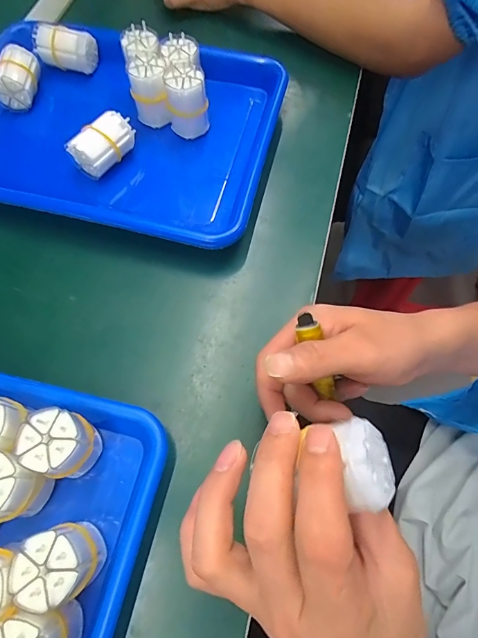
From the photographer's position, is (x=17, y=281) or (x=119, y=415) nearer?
(x=119, y=415)

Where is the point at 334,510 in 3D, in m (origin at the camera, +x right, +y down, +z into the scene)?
(0.037, 0.074, 0.151)

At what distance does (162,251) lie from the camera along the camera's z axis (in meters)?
0.371

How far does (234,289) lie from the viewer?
14.14 inches

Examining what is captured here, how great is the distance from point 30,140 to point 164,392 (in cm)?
33.6

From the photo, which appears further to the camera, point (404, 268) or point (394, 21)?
point (404, 268)

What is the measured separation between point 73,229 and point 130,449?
0.214 m

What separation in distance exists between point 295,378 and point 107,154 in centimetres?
28.9

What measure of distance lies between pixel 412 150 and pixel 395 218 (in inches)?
5.02

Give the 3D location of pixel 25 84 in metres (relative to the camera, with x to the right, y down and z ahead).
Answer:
(-0.223, -0.246, 0.412)

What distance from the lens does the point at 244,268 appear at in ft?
1.205

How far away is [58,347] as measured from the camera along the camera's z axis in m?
0.334

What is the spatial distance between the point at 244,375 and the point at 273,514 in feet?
0.552

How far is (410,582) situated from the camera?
18.4cm

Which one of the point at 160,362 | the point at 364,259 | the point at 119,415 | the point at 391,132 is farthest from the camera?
the point at 364,259

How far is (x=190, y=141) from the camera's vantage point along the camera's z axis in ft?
1.376

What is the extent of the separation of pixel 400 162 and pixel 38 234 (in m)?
0.547

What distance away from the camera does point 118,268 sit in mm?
367

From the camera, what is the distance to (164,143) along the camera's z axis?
1.386 feet

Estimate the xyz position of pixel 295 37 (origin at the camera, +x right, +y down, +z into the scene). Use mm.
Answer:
(71, -356, 497)

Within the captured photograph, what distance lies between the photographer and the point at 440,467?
0.375 m

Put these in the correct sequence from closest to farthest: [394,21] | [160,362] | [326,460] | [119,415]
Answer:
[326,460] → [119,415] → [160,362] → [394,21]

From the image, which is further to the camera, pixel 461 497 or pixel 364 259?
pixel 364 259
